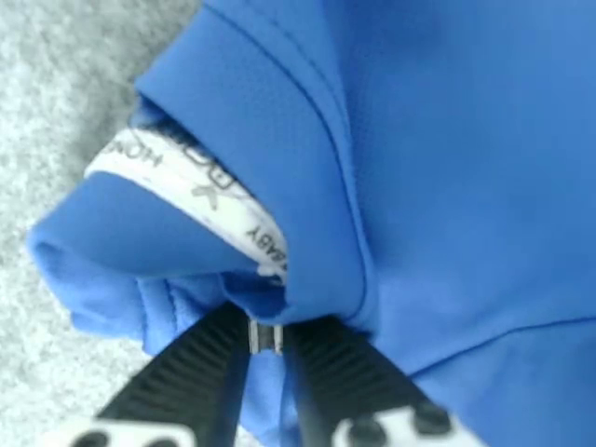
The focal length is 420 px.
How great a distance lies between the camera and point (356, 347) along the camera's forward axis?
3.95 inches

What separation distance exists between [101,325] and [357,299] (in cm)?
6.7

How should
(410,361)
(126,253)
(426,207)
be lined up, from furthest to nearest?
1. (410,361)
2. (426,207)
3. (126,253)

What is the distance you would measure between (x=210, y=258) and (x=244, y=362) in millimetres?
36

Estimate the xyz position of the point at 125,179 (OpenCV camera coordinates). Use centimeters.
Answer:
(-3.5, -0.9, 8.6)

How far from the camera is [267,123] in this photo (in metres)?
0.086

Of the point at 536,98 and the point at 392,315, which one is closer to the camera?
the point at 536,98

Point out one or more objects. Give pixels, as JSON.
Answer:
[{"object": "white printed neck band", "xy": [192, 185]}]

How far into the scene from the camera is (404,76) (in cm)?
9.3

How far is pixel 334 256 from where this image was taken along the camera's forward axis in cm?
10.1

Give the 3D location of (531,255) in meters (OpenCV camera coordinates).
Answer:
(0.065, 0.008, 0.117)

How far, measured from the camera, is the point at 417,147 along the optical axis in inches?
3.96

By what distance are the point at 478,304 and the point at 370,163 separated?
0.184 ft

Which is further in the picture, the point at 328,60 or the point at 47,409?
the point at 47,409

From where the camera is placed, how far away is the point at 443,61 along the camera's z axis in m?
0.092

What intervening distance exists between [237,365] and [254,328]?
0.54 inches

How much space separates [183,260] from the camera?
9.0cm

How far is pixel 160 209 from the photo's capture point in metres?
0.088
